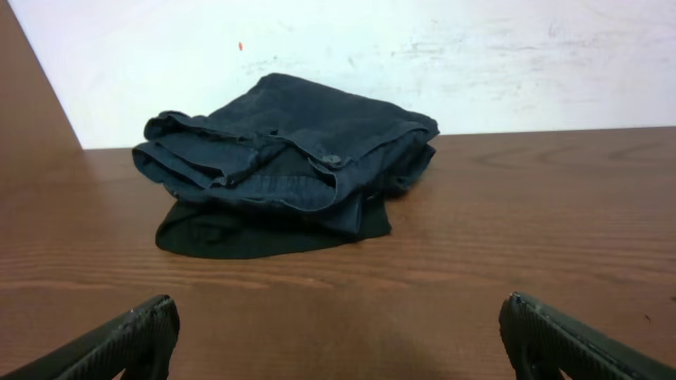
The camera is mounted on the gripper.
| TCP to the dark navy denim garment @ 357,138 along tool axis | 275 millimetres |
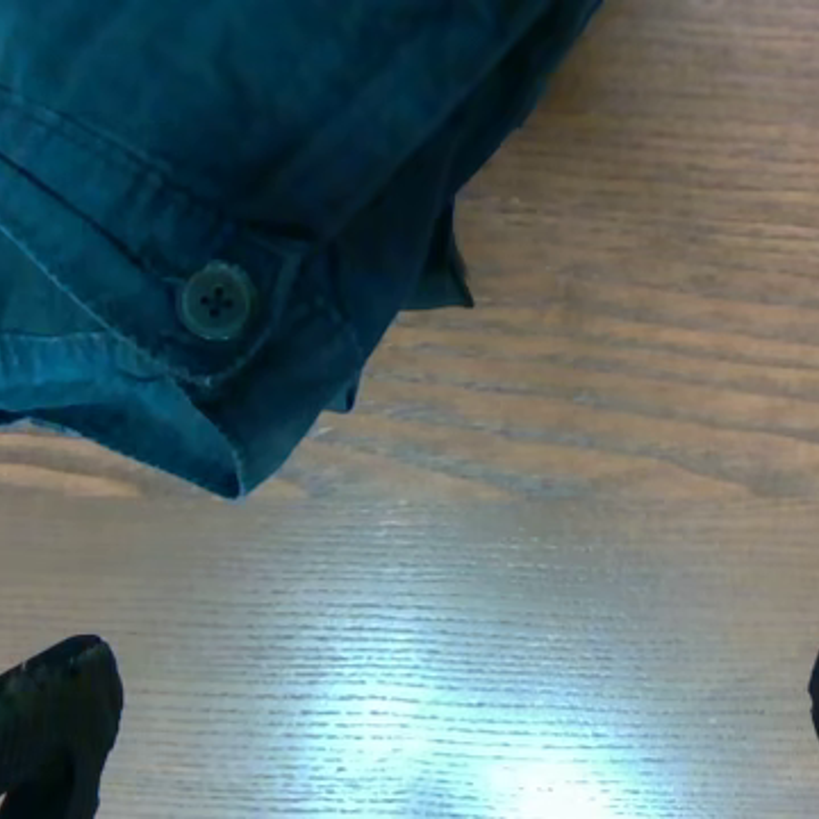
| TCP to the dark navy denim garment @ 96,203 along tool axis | 84 millimetres |
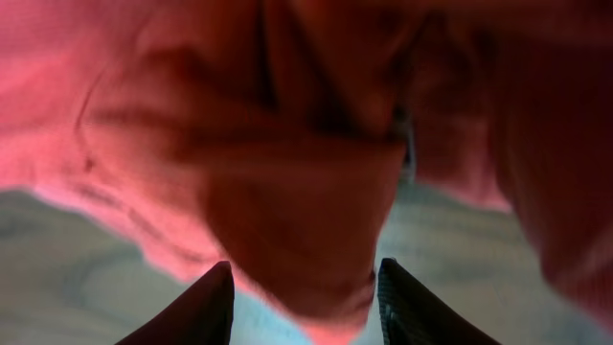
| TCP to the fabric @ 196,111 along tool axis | 33 millimetres |
